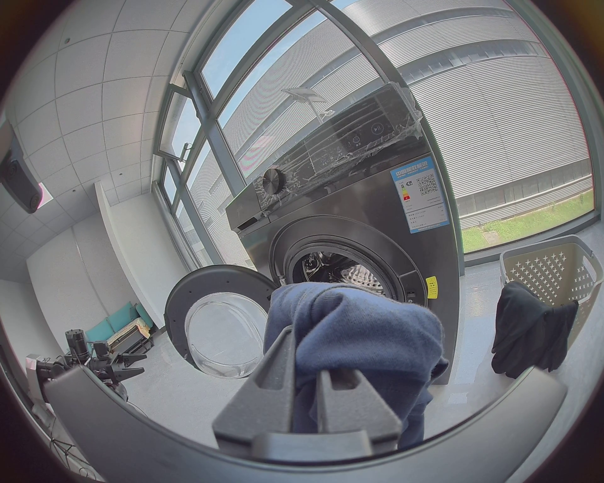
How far from the camera would you say pixel [340, 218] is (inches)? Round it. Number only.
Answer: 12
Is it pixel [157, 216] or pixel [219, 217] that's farther from the camera?
Answer: pixel [157, 216]
Estimate depth: pixel [243, 338]. Answer in inches. Round it. Number only.
Answer: 18
How far is pixel [219, 217] located from pixel [417, 264] (inches)? Round it. Number only.
Answer: 92
How far is pixel [176, 295] from me, looking through this camera (inches)? Round it. Number only.
Answer: 17
What is the distance between the camera and pixel [417, 264] (inches)? Round it. Number only.
Answer: 10
From the camera, how far is pixel [225, 170] (inches)? Round it. Number only.
Answer: 55
